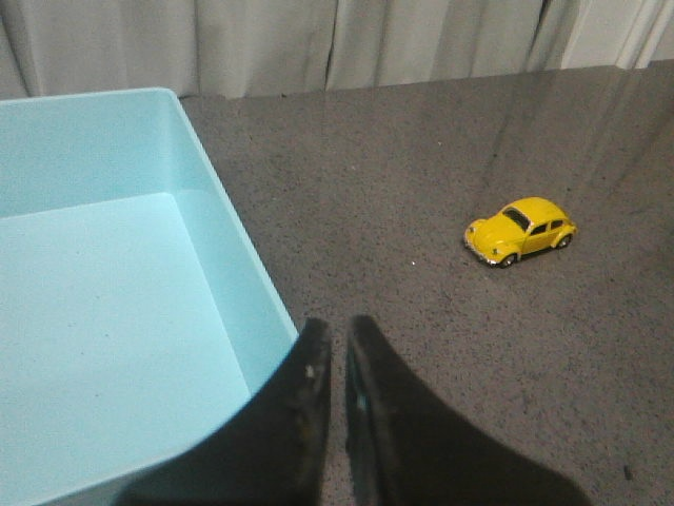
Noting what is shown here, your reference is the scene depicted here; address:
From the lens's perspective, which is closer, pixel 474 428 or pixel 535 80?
pixel 474 428

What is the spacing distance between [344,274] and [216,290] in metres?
0.110

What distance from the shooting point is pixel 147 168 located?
0.459 m

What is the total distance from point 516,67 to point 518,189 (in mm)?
352

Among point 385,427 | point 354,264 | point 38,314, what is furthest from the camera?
point 354,264

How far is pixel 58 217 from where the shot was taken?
441mm

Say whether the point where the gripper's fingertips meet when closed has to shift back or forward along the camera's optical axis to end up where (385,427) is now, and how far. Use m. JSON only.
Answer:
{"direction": "back", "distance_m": 0.048}

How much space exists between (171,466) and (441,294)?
1.258 ft

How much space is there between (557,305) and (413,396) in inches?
15.49

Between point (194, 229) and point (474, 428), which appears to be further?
point (194, 229)

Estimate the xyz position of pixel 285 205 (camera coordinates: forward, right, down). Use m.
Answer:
(0.499, -0.050, -0.026)

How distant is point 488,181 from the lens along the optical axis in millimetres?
570

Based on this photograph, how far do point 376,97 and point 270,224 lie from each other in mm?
316

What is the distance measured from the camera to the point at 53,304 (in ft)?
1.225

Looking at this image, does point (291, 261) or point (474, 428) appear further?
point (291, 261)

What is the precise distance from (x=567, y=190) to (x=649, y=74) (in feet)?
1.543

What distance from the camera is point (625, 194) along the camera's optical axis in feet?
1.889

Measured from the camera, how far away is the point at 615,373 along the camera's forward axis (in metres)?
0.381

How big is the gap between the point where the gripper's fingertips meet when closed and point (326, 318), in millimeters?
277

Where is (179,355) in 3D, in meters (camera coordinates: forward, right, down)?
(0.350, -0.106, 0.083)

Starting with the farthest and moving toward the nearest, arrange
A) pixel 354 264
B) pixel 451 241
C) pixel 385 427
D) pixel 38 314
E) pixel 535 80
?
pixel 535 80 > pixel 451 241 > pixel 354 264 > pixel 38 314 > pixel 385 427

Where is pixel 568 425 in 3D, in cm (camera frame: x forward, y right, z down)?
(34.3, 15.1, 12.7)

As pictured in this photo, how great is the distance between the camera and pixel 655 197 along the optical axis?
1.895 feet

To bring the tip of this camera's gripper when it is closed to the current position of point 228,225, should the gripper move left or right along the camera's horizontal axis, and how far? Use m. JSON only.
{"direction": "left", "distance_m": 0.066}

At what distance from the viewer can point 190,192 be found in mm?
406

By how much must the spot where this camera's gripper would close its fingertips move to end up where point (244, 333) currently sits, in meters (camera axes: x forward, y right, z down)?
(0.201, -0.056, 0.029)

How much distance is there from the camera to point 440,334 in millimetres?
392
